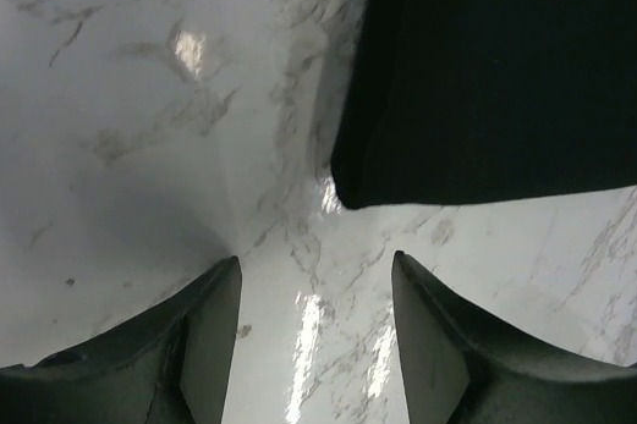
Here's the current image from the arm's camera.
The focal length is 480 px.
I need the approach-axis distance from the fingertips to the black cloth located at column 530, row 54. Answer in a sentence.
Along the tool axis, the black cloth located at column 530, row 54 sits beyond the tool tip by 2.1 in.
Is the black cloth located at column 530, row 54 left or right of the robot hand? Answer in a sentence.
Horizontally, the black cloth located at column 530, row 54 is offset from the gripper to the right.
